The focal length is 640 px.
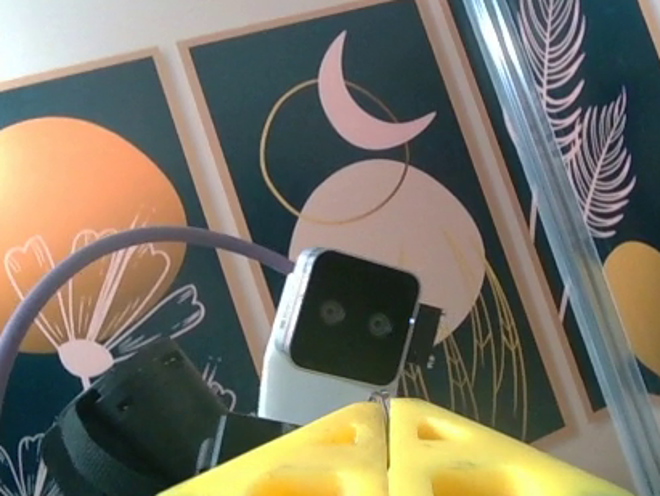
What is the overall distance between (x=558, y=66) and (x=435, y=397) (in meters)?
0.441

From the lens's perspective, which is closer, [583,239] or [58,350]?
[58,350]

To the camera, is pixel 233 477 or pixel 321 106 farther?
pixel 321 106

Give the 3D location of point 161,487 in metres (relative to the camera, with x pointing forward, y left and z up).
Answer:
(0.258, 0.065, -0.093)

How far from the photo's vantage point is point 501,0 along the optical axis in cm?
81.6

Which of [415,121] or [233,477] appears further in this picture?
[415,121]

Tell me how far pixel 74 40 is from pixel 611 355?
773 millimetres

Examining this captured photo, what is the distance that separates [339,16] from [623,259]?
47.5 cm

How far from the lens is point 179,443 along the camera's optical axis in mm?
265

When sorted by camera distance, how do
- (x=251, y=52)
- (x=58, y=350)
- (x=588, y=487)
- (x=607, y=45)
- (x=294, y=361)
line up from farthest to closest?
(x=251, y=52), (x=58, y=350), (x=607, y=45), (x=294, y=361), (x=588, y=487)

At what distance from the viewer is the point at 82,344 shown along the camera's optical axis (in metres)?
0.727

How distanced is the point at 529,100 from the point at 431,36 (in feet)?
0.517

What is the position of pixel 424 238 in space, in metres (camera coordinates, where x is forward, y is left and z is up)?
(0.812, -0.123, 0.013)

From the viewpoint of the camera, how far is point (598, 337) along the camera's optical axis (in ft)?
2.718

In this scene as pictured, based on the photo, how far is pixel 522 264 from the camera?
2.737 feet

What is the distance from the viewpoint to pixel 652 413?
81.6 cm

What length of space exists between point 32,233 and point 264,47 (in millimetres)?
344

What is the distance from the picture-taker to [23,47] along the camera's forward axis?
2.386 ft

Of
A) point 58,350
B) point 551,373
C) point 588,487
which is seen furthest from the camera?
point 551,373

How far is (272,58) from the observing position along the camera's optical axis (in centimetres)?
78.5

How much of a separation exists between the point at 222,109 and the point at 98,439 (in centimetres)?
56.6

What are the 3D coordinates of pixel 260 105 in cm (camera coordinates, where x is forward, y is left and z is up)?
(78.0, 8.4, 17.7)

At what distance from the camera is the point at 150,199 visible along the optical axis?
74.9 centimetres
